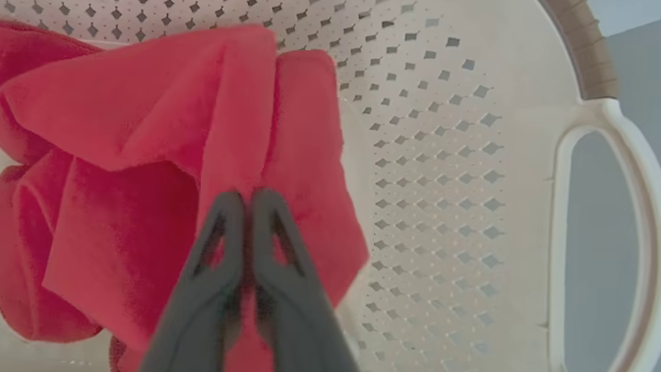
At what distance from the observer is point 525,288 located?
18.2 cm

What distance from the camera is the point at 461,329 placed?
7.82 inches

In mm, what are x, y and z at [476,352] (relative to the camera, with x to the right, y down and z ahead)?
(52, 60, 193)

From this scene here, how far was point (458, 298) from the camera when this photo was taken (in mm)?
201

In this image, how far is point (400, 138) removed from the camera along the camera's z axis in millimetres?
219

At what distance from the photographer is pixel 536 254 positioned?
180mm

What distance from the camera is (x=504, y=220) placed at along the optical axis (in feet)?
0.62

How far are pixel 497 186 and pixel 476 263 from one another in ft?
0.10

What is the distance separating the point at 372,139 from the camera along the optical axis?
8.99 inches

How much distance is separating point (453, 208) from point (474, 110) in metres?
0.04

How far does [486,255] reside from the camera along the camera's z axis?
19.4 centimetres

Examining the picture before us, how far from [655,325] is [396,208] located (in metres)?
0.10

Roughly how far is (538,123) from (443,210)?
0.05 m

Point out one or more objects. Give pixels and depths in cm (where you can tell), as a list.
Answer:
- basket (454, 107): 19.9 cm
- clothes (130, 176)

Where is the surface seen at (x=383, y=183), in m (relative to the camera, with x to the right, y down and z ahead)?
(0.023, -0.001, 0.228)
